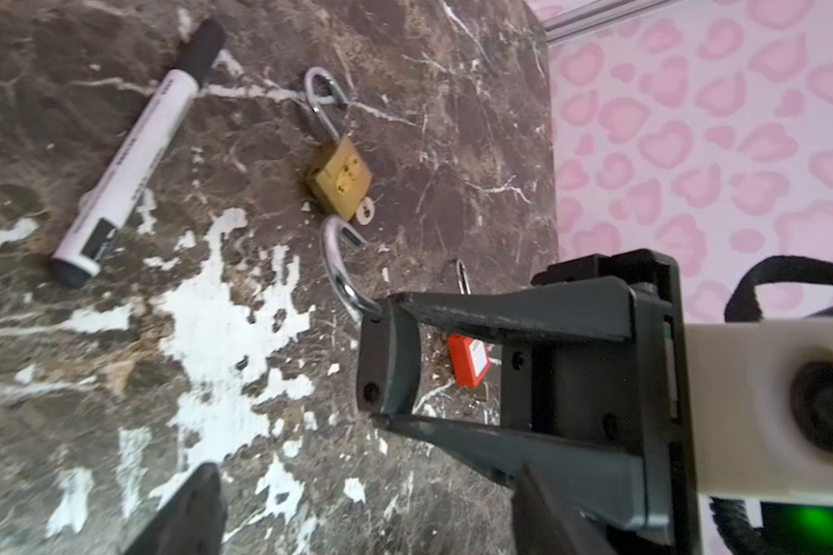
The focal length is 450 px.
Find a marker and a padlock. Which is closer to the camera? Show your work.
Marker: at (106, 207), depth ≈ 18.7 cm
Padlock: at (338, 177), depth ≈ 30.0 cm
Compare the depths: 18.7 < 30.0
Closer: marker
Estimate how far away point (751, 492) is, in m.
0.121
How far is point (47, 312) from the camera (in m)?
0.181
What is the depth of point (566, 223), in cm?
80.4
